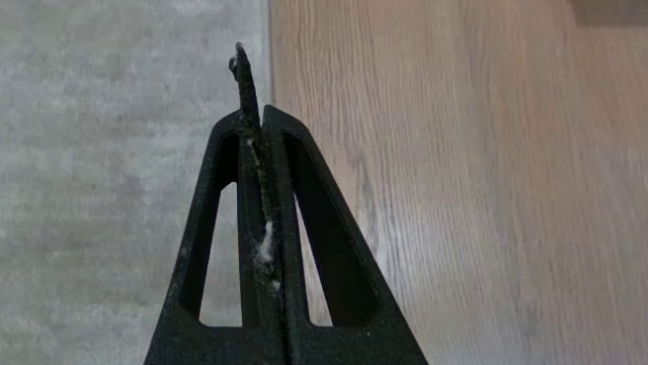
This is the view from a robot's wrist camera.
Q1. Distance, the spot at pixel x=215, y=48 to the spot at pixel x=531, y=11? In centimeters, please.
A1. approx. 44.3 cm

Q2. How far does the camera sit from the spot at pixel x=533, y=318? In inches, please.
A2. approx. 30.3 in

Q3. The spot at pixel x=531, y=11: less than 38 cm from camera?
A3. no

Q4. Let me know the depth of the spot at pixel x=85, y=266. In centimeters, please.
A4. approx. 69.5 cm

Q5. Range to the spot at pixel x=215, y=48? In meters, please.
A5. approx. 0.829 m

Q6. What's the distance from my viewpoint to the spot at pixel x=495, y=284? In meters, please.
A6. approx. 0.776 m

